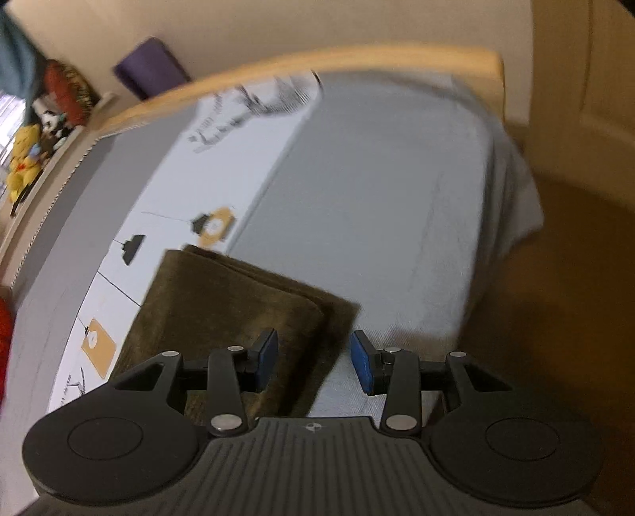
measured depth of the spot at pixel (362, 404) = 196 millimeters
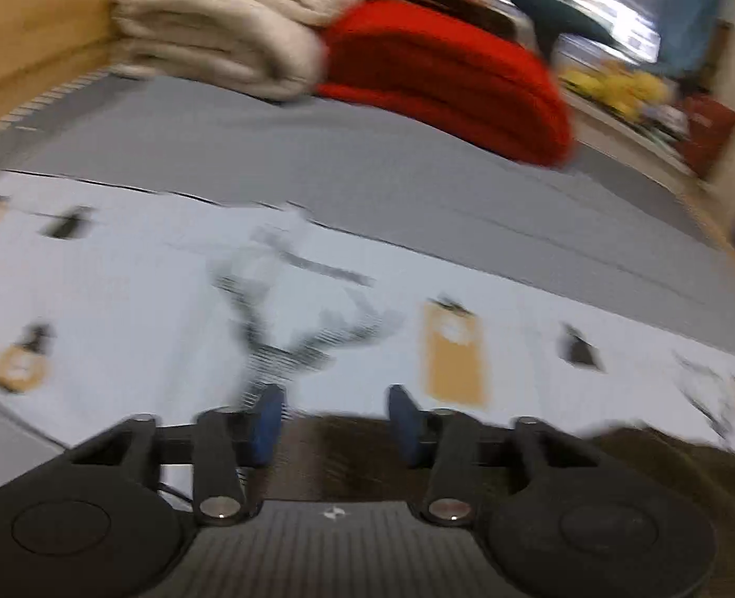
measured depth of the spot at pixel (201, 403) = 240 millimeters
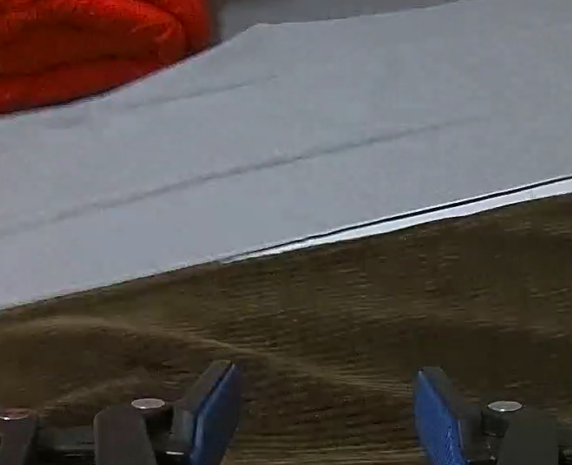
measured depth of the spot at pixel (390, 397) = 336 millimeters
